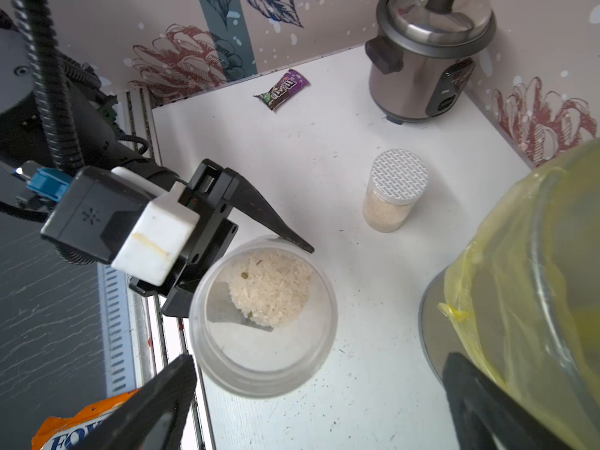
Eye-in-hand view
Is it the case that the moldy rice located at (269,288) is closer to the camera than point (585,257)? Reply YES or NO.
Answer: YES.
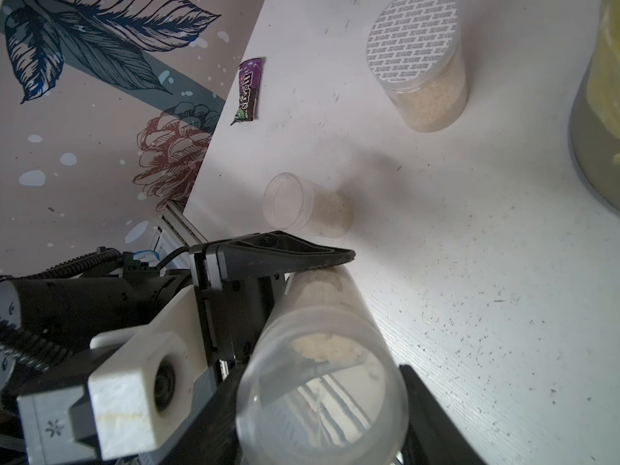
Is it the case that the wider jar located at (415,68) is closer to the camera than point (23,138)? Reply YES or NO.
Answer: YES.
